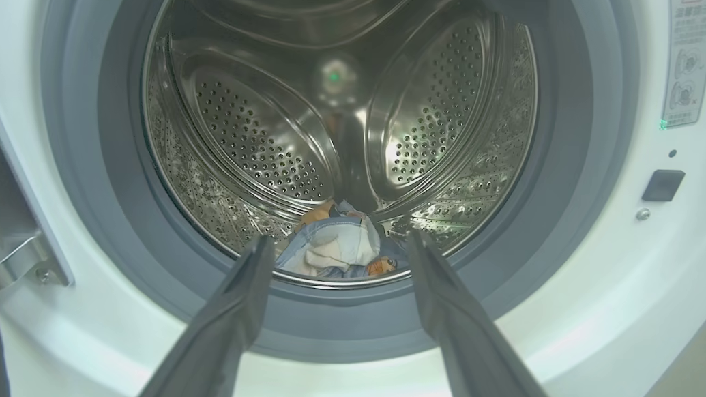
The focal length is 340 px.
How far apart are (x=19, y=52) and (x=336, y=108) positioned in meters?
0.373

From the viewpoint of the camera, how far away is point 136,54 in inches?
7.27

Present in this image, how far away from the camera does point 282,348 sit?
0.275 m

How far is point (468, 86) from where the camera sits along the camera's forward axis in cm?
50.3

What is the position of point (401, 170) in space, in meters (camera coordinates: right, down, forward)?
(0.081, -0.047, 0.574)

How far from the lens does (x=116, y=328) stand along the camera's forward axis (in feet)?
0.807

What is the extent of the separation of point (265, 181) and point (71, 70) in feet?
1.370

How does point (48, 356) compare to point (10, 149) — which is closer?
point (10, 149)

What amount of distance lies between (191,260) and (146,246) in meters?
0.049

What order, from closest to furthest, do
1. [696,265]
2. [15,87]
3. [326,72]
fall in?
1. [15,87]
2. [696,265]
3. [326,72]

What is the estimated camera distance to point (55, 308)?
9.08 inches

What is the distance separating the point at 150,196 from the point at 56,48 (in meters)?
0.111

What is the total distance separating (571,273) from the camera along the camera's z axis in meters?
0.251

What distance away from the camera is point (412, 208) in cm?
59.3

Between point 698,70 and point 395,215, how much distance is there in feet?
1.463

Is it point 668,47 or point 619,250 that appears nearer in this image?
point 668,47

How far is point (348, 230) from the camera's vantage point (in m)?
0.426

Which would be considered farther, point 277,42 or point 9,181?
point 277,42

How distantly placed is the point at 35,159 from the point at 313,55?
0.334 meters

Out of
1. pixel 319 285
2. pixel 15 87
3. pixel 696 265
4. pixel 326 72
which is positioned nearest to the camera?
pixel 15 87

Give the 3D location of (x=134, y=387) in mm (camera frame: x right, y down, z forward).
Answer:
(-171, 148, 261)

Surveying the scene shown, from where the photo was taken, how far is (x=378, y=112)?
50.2 cm

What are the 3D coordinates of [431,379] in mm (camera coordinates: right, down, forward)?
(67, 157, 299)
